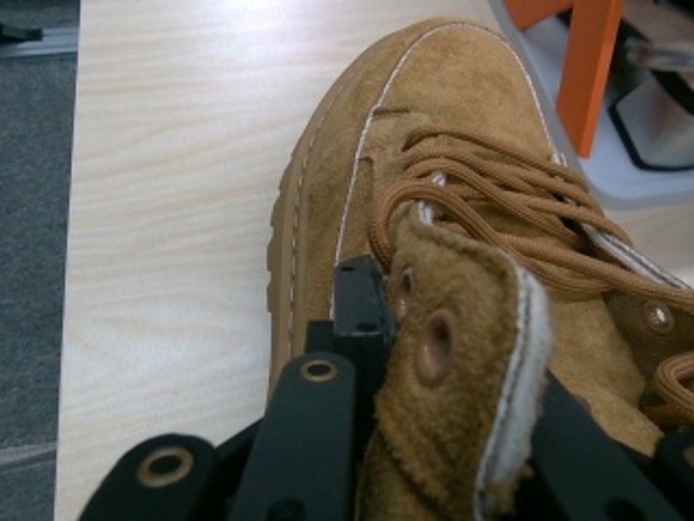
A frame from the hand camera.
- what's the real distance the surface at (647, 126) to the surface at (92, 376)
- The distance of the surface at (647, 126) from the surface at (92, 376) is about 32.4 cm.
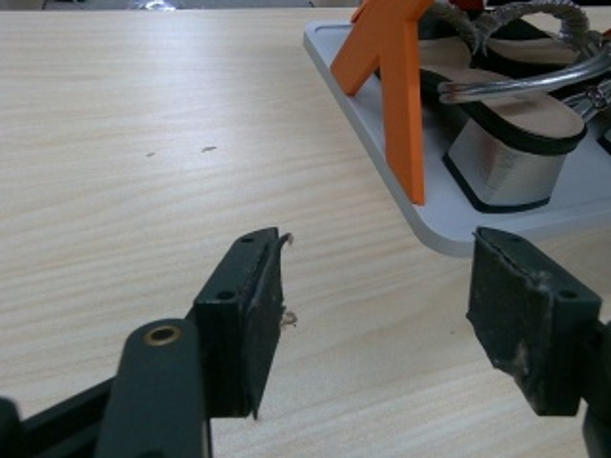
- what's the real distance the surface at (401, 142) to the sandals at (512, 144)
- The distance of the surface at (401, 142) from the sandals at (512, 144) is about 5.6 cm.
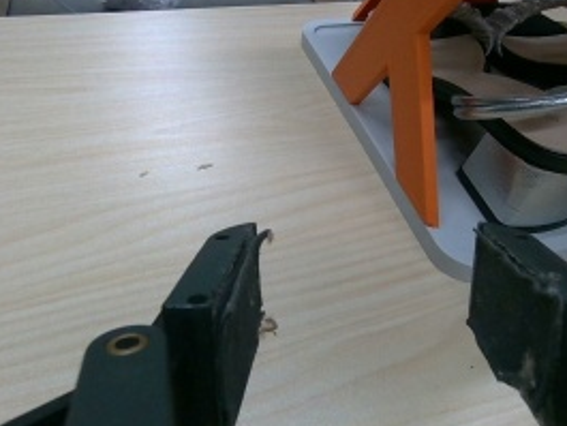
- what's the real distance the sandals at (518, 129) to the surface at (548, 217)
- The distance of the sandals at (518, 129) from the surface at (548, 217) is about 5.2 cm.
